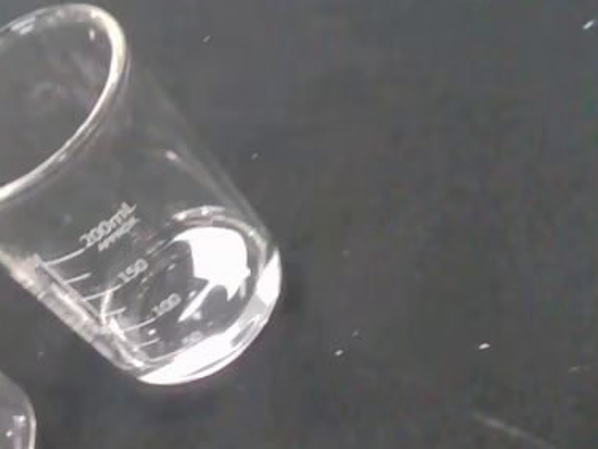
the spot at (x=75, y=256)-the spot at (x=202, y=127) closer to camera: the spot at (x=75, y=256)
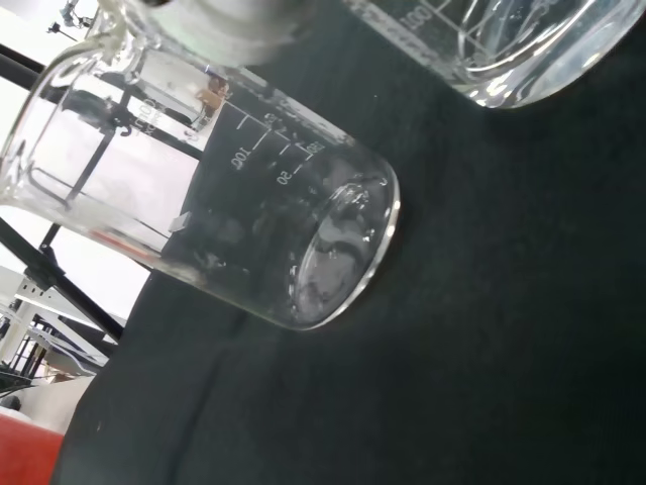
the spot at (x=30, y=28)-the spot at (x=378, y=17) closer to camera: the spot at (x=378, y=17)
